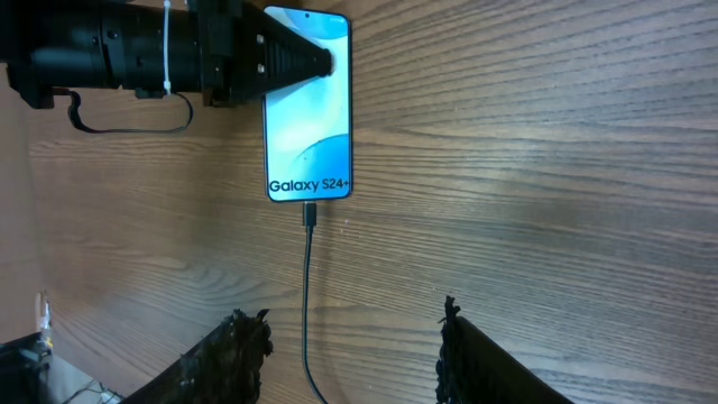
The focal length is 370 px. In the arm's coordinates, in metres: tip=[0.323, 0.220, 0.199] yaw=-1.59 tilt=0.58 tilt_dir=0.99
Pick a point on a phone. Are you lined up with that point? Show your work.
Phone: pixel (307, 108)
Spot straight below the gripper: (489, 214)
Error right in the image ~ -0.144 m
Error up in the image ~ 0.083 m
Image right, in the arm's axes = (cos(yaw), sin(yaw)) = (cos(-1.59), sin(-1.59)) = (-0.019, -1.000)
Image up, in the arm's axes = (-sin(yaw), cos(yaw)) = (1.000, -0.019)
Move = error right * image right + error up * image up = -0.144 * (-0.019, -1.000) + 0.083 * (1.000, -0.019) = (0.086, 0.142) m
Goal = tip + move = (0.323, 0.220) + (0.086, 0.142) = (0.409, 0.362) m
Distance to move = sqrt(0.086**2 + 0.142**2) = 0.166 m
Lined up (within 0.02 m)? 0.166 >= 0.02, so no
